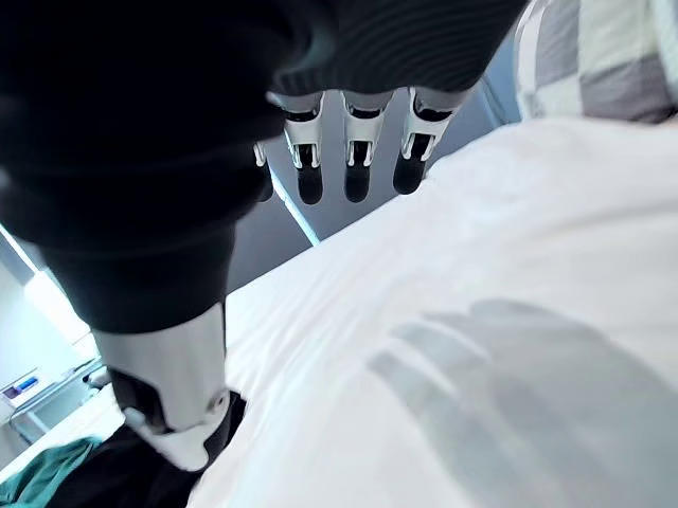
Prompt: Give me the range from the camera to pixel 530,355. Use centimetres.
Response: 18.9 centimetres

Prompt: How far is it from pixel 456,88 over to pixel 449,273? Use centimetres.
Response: 24.7 centimetres

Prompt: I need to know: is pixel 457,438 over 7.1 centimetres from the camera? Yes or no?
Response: Yes

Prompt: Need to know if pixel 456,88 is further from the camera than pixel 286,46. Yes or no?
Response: Yes

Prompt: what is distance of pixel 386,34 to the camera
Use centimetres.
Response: 7.5 centimetres

